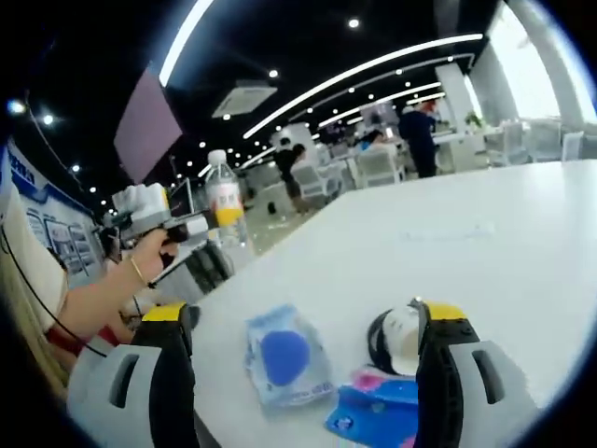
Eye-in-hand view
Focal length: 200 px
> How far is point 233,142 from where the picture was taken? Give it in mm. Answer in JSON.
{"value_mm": 4850}
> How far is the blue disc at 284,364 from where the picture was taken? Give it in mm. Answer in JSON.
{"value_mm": 239}
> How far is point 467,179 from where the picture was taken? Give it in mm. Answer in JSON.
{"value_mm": 622}
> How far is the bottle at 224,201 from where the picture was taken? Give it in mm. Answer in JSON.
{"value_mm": 302}
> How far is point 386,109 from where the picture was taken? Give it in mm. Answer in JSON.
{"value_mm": 2702}
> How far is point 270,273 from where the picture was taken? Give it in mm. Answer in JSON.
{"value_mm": 570}
